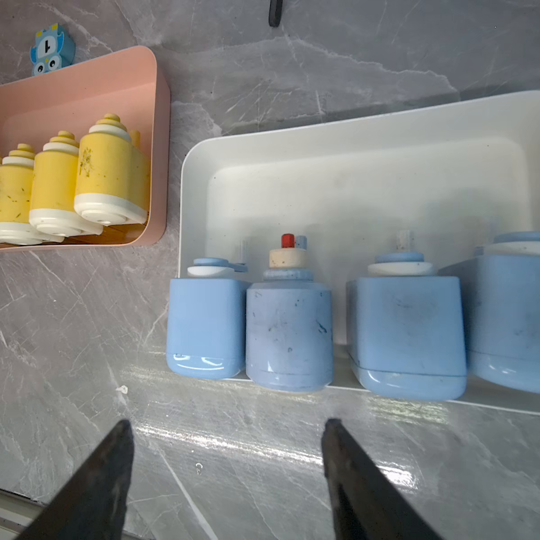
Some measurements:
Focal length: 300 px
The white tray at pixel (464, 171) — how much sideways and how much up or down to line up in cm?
Right: 18.0 cm, up: 4.3 cm

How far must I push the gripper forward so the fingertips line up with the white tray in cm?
Roughly 17.8 cm

